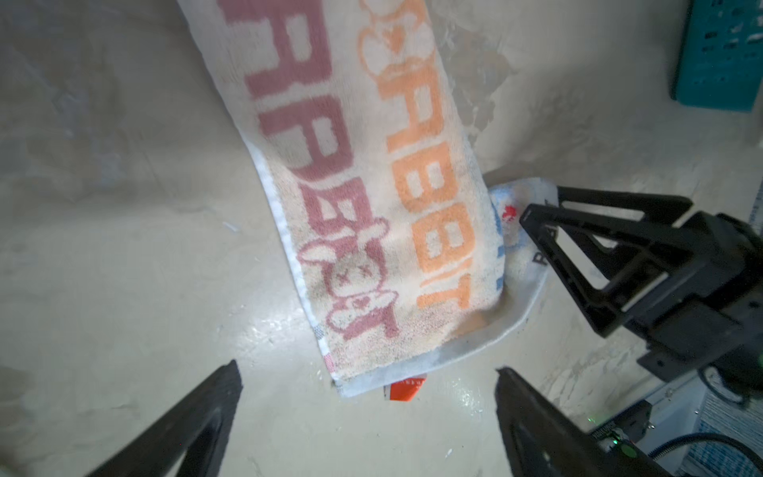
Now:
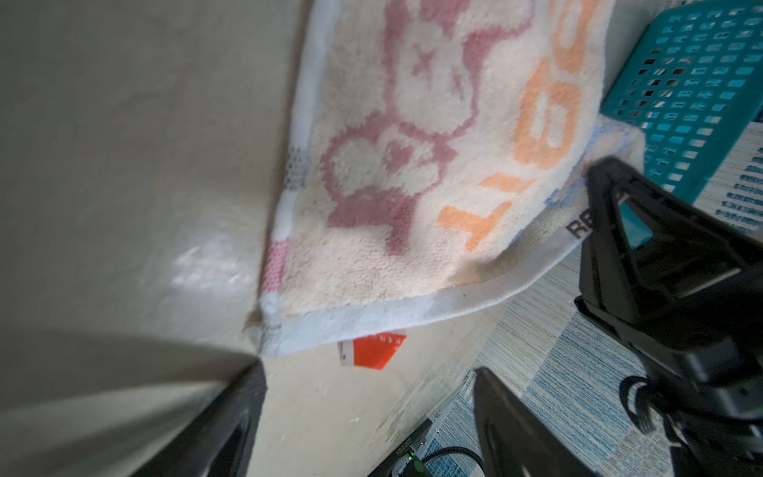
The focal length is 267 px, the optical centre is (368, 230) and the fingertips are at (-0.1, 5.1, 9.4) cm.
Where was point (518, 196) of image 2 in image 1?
[470, 269]
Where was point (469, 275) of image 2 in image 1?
[474, 323]
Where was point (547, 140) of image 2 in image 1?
[450, 247]
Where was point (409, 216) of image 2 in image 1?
[391, 315]
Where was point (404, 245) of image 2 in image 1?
[396, 329]
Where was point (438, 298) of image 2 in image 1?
[443, 349]
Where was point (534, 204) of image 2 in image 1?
[491, 263]
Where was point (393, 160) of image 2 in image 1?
[360, 304]
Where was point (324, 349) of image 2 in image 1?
[373, 392]
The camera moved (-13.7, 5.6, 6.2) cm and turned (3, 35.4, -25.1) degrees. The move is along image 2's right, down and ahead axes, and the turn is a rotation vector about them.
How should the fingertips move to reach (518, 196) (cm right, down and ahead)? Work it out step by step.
In image 1: (470, 269)
Lens distortion: small
With the camera's turn undone = (470, 269) rotated by (-3, -35.4, 25.1) degrees = (275, 286)
Disparity in x = 275 − 518 = -243 px
Pixels from centre = 275 − 368 = -93 px
Depth = (focal length × move right − pixels from centre × move ahead) ÷ disparity = (267 × (-13.7) − (-93) × 6.2) ÷ (-243) = (-3657.9 − (-576.6)) ÷ (-243) = -3081.3 ÷ (-243) = 12.7 cm
Right of the camera = (x − centre x) × depth ÷ focal length = (518 − 368) × 12.7 ÷ 267 = 7.1 cm
Down from the camera = (y − centre y) × depth ÷ focal length = (196 − 230) × 12.7 ÷ 267 = -1.6 cm
Offset = (right, down, depth) − fingertips = (7.1, -1.6, 12.7) − (-0.1, 5.1, 9.4) = (7.2, -6.7, 3.3) cm
Between the fingers? no
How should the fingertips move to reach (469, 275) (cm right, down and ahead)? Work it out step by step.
In image 1: (474, 323)
Lens distortion: small
With the camera's turn undone = (474, 323) rotated by (-3, -35.4, 25.1) degrees = (254, 339)
Disparity in x = 254 − 469 = -215 px
Pixels from centre = 254 − 368 = -114 px
Depth = (focal length × move right − pixels from centre × move ahead) ÷ disparity = (267 × (-13.7) − (-114) × 6.2) ÷ (-215) = (-3657.9 − (-706.8)) ÷ (-215) = -2951.1 ÷ (-215) = 13.7 cm
Right of the camera ≈ 5.2 cm
Down from the camera ≈ 2.1 cm
Offset = (right, down, depth) − fingertips = (5.2, 2.1, 13.7) − (-0.1, 5.1, 9.4) = (5.3, -3.0, 4.3) cm
Between the fingers? no
